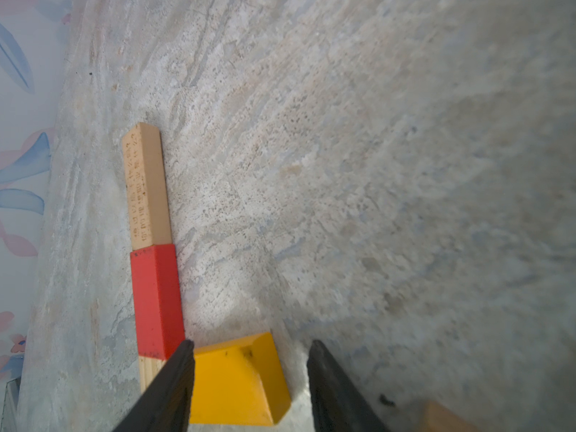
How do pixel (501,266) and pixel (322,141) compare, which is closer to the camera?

Pixel (501,266).

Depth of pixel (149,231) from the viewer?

13.5 centimetres.

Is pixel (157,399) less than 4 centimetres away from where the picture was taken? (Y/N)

N.

